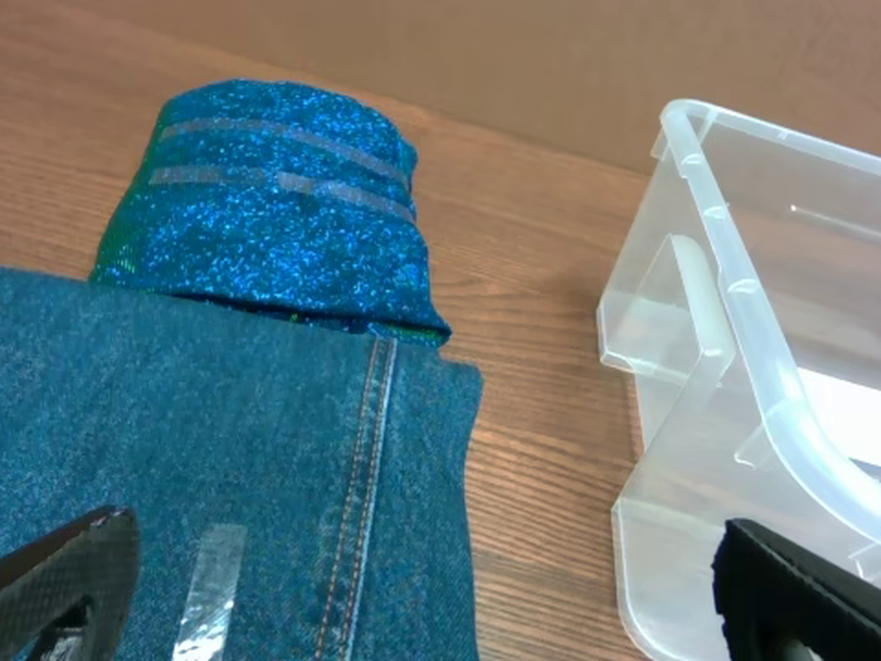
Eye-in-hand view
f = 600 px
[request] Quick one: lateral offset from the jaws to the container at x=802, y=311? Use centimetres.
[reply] 25 cm right.
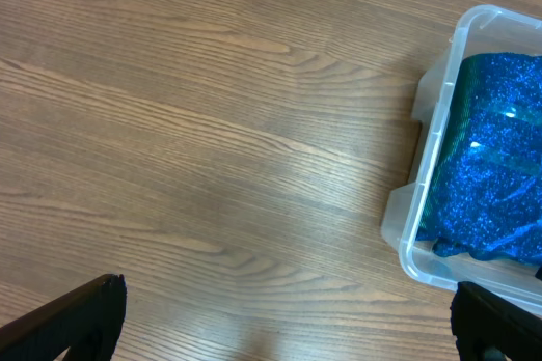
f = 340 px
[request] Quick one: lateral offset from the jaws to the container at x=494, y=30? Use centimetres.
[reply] 21 cm right.
